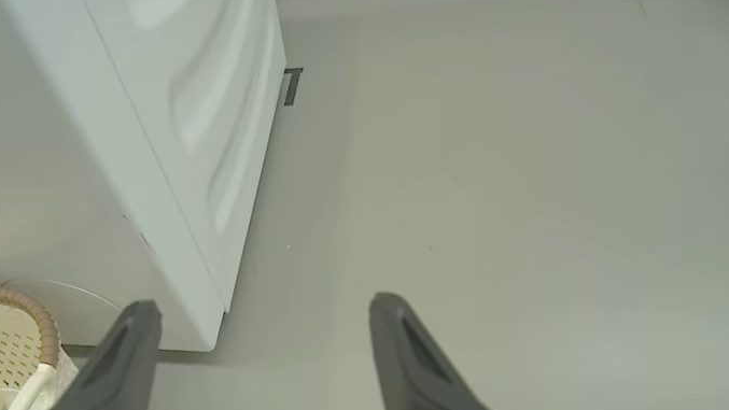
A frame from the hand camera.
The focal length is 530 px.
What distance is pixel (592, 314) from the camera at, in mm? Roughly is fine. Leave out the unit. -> 470
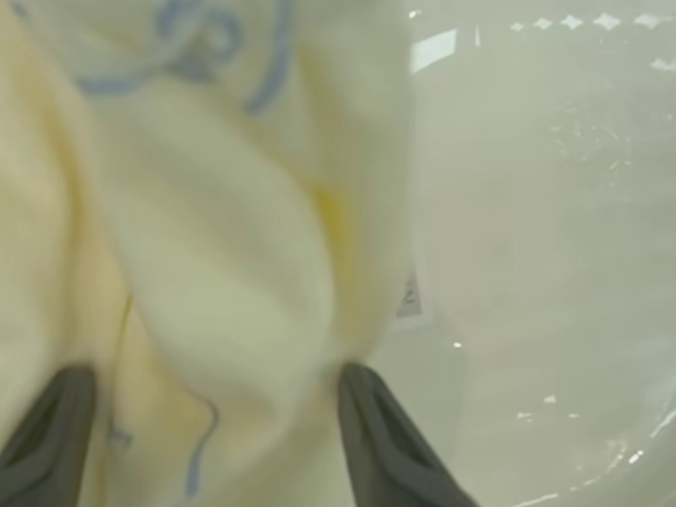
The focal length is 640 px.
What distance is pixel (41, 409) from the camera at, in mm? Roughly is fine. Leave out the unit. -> 88
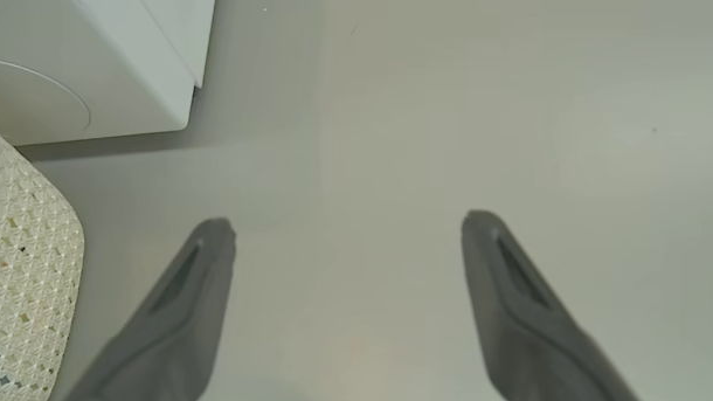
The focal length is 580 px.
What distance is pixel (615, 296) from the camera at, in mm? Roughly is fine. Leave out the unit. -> 349
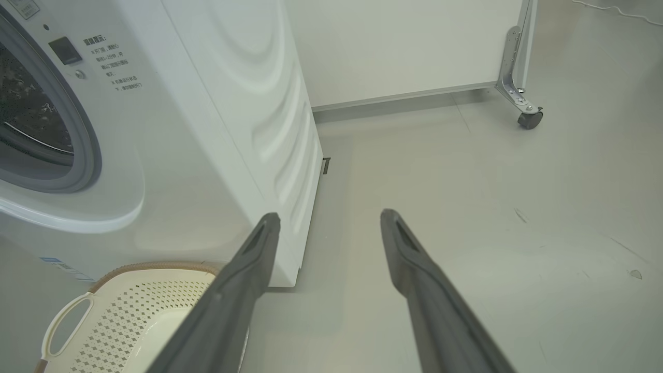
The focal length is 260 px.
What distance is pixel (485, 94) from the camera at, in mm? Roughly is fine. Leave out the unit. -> 934
